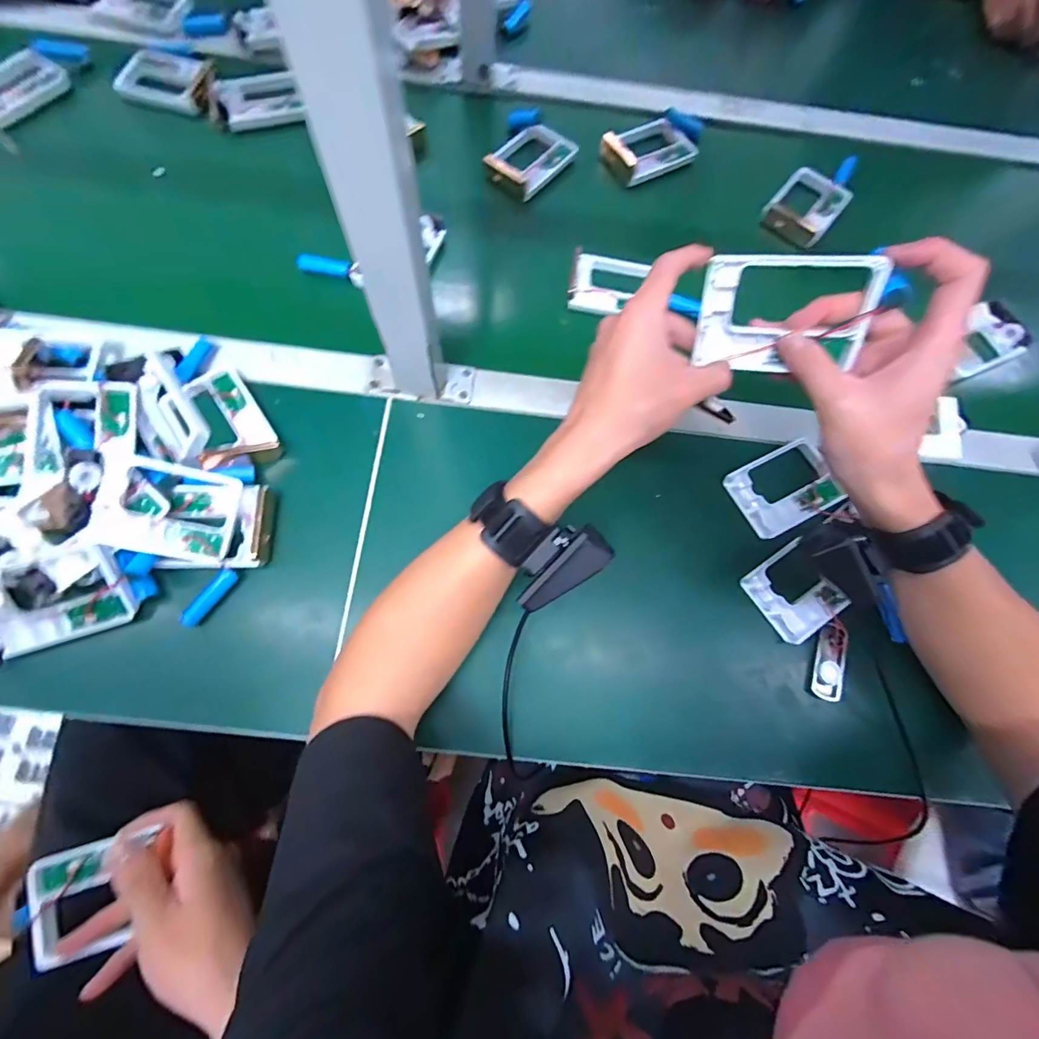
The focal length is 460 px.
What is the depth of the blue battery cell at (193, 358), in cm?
42.0
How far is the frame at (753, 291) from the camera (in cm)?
28.7
